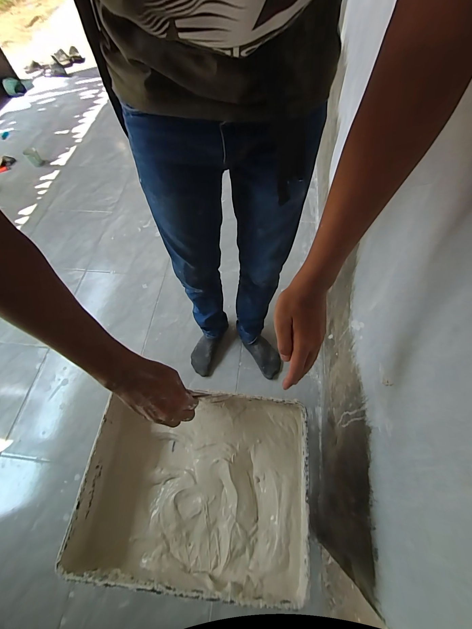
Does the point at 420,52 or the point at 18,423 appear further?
the point at 18,423

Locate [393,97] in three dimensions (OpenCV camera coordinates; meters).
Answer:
(0.135, -0.185, 0.227)

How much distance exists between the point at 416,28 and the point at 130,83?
352mm

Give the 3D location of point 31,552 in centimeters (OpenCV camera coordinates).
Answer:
(-59.2, 69.0, 77.2)

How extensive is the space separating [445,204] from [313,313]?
0.734 ft

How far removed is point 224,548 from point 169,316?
85.3 cm

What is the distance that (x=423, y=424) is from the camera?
13.92 inches

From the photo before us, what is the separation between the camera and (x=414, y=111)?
22.5 centimetres

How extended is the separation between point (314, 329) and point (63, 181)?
6.021ft

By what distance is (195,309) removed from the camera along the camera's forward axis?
927mm

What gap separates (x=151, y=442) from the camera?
0.490m

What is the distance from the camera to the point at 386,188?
0.879ft

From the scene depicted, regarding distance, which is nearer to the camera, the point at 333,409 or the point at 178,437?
the point at 178,437

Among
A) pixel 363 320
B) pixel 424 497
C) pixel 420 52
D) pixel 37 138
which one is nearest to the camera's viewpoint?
pixel 420 52

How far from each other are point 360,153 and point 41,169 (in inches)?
78.68

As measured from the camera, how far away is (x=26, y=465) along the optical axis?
89.1cm

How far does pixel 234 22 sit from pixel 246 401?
494 millimetres

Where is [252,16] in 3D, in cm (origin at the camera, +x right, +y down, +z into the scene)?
(1.3, -24.3, 21.7)

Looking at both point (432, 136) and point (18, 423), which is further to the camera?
point (18, 423)

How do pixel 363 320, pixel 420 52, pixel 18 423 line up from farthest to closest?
pixel 18 423 > pixel 363 320 > pixel 420 52

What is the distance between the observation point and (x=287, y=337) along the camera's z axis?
13.71 inches

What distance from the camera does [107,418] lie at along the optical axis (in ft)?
1.511

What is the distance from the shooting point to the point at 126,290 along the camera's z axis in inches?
47.62
